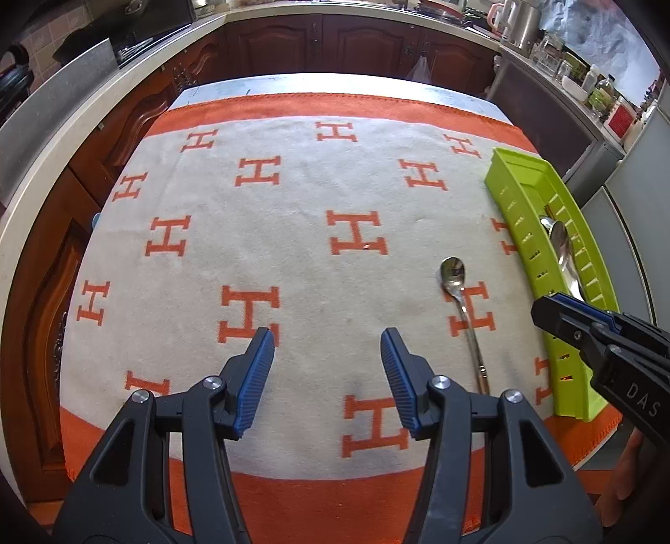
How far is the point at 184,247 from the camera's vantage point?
8.00 inches

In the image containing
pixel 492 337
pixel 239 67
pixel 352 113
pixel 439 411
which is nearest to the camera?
pixel 439 411

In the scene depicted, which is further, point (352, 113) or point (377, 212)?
point (352, 113)

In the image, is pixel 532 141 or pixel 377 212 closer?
pixel 377 212

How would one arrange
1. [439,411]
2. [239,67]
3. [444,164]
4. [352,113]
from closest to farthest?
1. [439,411]
2. [444,164]
3. [352,113]
4. [239,67]

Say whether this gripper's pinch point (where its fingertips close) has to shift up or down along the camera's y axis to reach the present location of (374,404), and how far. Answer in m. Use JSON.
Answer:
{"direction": "down", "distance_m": 0.061}

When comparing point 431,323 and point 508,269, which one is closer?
point 431,323

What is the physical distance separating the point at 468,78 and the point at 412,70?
27.2 centimetres

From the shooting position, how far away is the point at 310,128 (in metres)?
0.286

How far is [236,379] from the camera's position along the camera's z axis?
8.2 centimetres

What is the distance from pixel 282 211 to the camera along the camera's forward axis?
0.223m

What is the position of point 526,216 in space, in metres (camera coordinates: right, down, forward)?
(0.196, -0.046, 0.195)

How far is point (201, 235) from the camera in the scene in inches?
8.23

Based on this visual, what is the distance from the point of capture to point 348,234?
21.5 centimetres

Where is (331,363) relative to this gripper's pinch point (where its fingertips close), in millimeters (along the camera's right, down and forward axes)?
(2, 34, 36)

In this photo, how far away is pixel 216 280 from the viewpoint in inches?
7.50

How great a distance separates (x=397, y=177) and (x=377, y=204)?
0.047m

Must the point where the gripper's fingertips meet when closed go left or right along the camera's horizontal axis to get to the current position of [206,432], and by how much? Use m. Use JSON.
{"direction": "left", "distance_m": 0.034}

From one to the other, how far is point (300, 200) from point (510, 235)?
8.75 inches

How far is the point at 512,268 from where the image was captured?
0.207 meters

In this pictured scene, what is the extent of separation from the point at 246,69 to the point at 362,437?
112.6 cm

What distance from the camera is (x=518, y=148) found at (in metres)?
0.315

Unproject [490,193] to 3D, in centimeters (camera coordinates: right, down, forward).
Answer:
(19.2, -8.1, 25.2)

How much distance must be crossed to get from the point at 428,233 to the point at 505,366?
13.8cm

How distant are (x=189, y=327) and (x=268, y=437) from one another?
3.91 inches

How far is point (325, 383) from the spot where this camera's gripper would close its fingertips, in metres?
0.055

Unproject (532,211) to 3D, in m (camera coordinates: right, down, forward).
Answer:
(0.194, -0.049, 0.185)
